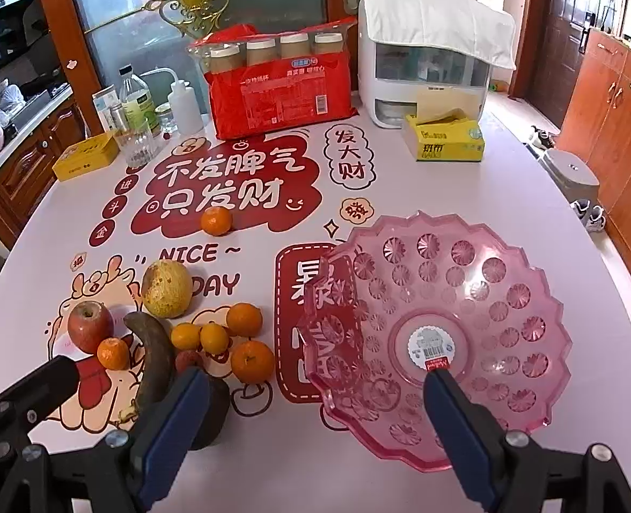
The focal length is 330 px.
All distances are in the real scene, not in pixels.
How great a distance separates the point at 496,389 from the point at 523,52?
332.5cm

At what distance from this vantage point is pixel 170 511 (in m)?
0.231

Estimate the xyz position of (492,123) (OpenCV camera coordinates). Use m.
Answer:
(0.421, -0.327, 0.659)

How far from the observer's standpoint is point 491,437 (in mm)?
74

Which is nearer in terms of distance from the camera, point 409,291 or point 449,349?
point 449,349

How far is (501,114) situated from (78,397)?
3.038 m

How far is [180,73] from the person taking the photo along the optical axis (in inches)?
27.17

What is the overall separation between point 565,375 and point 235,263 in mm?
411

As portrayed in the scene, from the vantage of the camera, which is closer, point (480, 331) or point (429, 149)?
point (480, 331)

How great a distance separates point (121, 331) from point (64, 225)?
1.144 ft

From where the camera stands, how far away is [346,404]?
9.76 inches

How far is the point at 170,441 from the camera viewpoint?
8.0 cm

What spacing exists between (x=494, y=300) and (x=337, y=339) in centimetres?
19.1

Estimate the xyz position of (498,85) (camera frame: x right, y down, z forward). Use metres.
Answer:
(1.827, -1.770, 2.608)

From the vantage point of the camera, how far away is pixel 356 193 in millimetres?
504

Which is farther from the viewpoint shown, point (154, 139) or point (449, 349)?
point (154, 139)

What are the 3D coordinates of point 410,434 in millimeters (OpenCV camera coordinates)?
(81, 149, 240)

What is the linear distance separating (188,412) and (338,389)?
7.28 inches

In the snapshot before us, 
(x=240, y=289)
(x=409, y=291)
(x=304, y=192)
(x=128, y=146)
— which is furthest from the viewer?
(x=128, y=146)

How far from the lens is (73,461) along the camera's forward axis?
0.060 meters

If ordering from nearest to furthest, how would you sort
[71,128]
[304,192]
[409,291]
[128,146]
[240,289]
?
1. [409,291]
2. [240,289]
3. [304,192]
4. [128,146]
5. [71,128]

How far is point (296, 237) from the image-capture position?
452 millimetres

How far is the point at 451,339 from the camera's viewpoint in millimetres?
335
